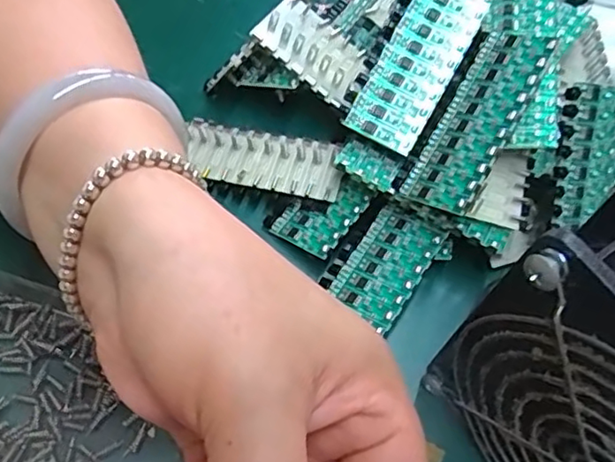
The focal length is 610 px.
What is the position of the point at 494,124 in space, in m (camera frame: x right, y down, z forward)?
(0.072, -0.040, 0.244)

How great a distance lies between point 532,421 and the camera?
0.611 ft

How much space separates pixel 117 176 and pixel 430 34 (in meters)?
0.164

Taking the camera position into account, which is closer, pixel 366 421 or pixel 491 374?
pixel 366 421

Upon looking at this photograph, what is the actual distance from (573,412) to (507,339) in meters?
0.026

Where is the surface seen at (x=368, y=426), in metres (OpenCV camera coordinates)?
(0.015, 0.050, 0.152)

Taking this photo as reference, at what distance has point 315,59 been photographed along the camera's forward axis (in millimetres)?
286

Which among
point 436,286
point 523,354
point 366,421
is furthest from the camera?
point 436,286

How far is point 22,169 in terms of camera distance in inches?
7.45

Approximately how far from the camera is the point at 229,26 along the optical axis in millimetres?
337

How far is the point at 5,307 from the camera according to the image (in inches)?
9.49

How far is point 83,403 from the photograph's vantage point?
0.228 m

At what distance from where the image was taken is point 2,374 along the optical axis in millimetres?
232

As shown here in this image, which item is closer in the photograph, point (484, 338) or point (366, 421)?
point (366, 421)

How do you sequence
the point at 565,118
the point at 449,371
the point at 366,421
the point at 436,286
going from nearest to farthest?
the point at 366,421 → the point at 449,371 → the point at 565,118 → the point at 436,286

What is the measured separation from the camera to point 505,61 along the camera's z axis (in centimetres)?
25.3

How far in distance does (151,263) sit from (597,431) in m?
0.124

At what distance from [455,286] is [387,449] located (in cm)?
13.9

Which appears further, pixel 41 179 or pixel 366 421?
pixel 41 179

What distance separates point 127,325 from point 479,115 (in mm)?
167

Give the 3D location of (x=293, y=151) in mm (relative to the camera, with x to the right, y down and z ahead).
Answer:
(-7, -36, 283)

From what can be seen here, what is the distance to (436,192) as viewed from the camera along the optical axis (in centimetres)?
24.5

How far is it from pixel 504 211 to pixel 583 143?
0.132ft
